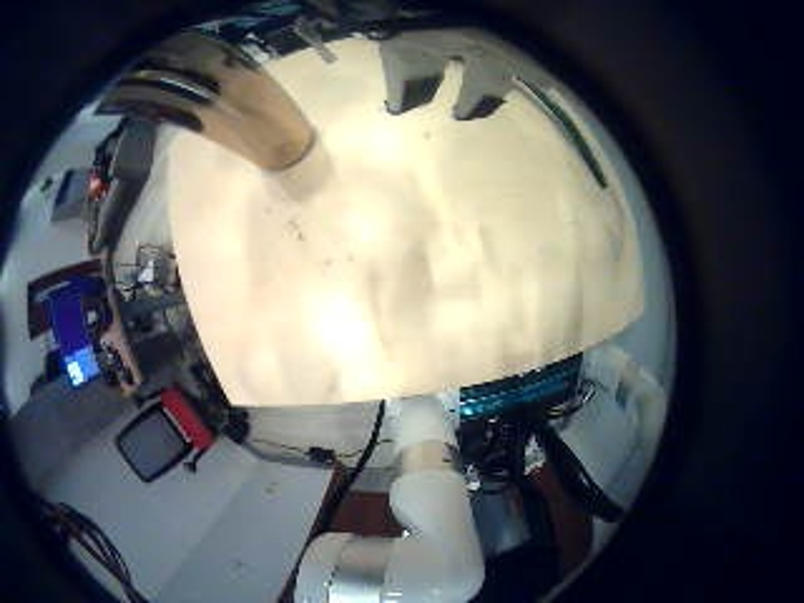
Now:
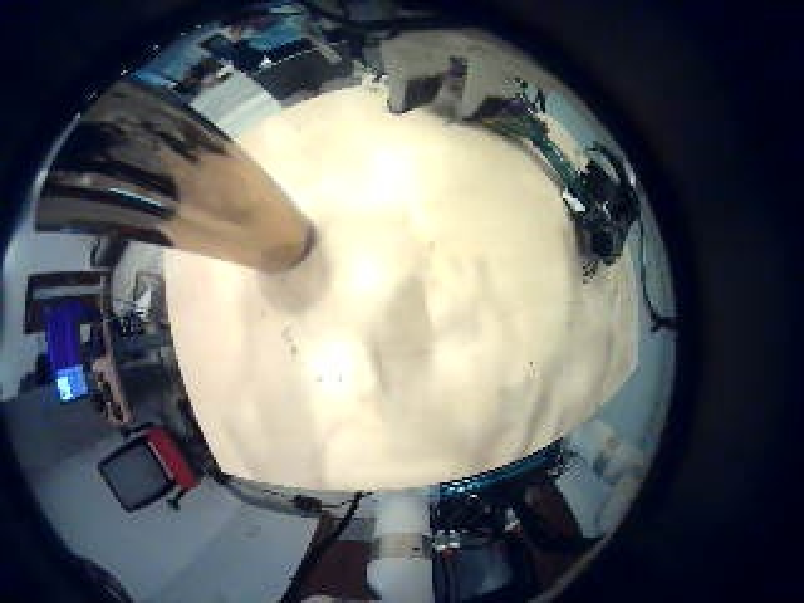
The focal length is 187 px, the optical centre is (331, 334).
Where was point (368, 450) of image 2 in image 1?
[383, 346]
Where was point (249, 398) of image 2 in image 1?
[256, 304]
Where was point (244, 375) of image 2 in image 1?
[250, 280]
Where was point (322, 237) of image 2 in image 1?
[323, 136]
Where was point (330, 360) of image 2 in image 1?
[338, 243]
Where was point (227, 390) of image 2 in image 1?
[233, 303]
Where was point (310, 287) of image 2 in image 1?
[314, 177]
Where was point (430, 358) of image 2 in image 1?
[440, 232]
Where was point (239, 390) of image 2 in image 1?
[245, 298]
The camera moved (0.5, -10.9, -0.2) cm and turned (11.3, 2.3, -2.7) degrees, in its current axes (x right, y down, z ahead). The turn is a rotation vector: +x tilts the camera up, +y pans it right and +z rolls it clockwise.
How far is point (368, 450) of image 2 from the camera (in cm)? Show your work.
Same point in image 1: (383, 346)
Lens distortion: too large to triangulate
Estimated depth ≈ 25.8 cm
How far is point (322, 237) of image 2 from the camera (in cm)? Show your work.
Same point in image 1: (323, 136)
Lens distortion: too large to triangulate
Estimated depth ≈ 23.8 cm
